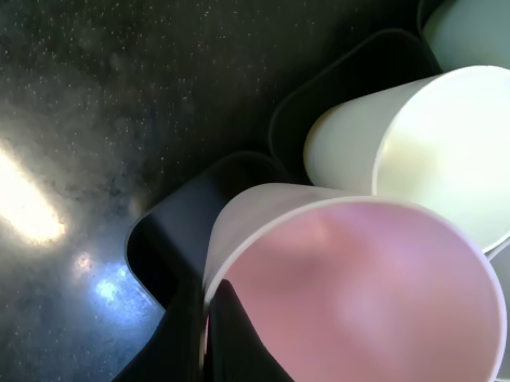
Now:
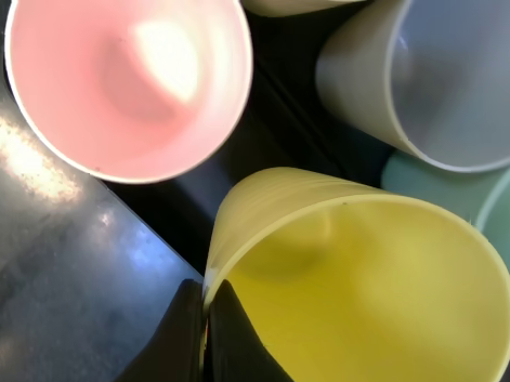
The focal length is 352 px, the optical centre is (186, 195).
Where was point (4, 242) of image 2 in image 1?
[69, 367]
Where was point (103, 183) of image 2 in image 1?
hidden
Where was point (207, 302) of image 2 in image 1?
on the gripper
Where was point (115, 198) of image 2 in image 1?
hidden
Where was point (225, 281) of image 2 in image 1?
on the gripper
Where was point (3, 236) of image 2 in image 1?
[69, 361]
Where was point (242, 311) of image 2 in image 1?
on the gripper
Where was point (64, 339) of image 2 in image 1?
out of view
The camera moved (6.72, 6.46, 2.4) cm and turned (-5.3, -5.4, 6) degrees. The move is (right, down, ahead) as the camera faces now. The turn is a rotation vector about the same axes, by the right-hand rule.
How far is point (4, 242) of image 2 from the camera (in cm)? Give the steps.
Same point in image 1: (69, 367)
Lens distortion: small
With the camera's turn undone = (69, 367) rotated by (5.3, 5.4, -6) degrees = (124, 334)
Shift in x = 124 - 4 = 120 px
Pixels from centre = 124 - 186 = -62 px
Depth = (focal length * move right - pixels from centre * move ahead) / shift = (352 * 6.72 - (-62) * 2.4) / 120 = (2365.44 - (-148.8)) / 120 = 2514.24 / 120 = 21.0 cm
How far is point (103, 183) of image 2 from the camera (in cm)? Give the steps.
Same point in image 1: hidden, so can't triangulate
Depth by eye ≈ 20.7 cm
